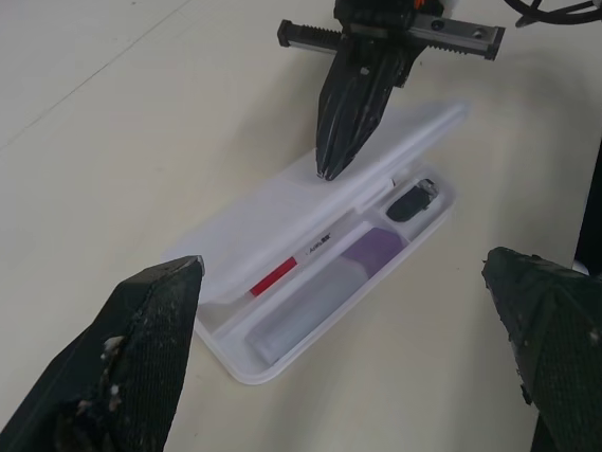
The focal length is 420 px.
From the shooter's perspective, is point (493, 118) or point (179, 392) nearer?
point (179, 392)

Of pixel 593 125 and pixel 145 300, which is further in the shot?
pixel 593 125

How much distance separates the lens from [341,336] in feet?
0.831

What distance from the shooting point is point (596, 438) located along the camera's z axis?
62mm

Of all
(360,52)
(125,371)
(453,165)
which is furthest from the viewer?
(453,165)

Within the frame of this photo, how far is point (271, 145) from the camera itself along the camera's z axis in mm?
315

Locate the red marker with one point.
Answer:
(274, 276)

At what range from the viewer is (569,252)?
0.971 feet

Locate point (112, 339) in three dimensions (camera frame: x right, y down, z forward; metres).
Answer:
(-0.029, 0.017, 0.064)

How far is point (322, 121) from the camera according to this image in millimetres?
201

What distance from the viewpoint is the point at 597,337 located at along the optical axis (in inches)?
2.49

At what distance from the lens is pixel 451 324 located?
264mm

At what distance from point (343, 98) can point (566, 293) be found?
150mm

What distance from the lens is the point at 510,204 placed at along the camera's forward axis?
0.310 m

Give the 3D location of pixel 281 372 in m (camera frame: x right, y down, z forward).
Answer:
(-0.011, 0.084, 0.240)

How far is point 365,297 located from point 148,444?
0.208m

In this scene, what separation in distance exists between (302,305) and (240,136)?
0.138 meters

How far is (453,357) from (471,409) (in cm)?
3.1
